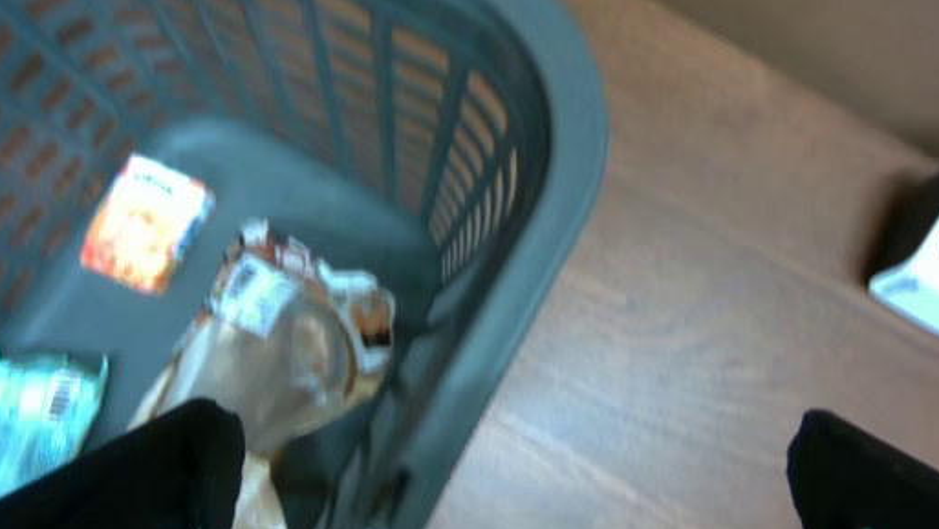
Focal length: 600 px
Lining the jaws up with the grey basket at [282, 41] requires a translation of 10.8 cm to the left and 2.7 cm up.
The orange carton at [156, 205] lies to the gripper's left.
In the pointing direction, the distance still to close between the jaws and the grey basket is 22.0 cm.
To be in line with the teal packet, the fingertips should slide 28.8 cm to the left.
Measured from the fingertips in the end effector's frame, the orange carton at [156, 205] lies 22.9 cm to the left, 8.5 cm down and 27.7 cm forward.
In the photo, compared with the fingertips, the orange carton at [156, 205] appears higher.
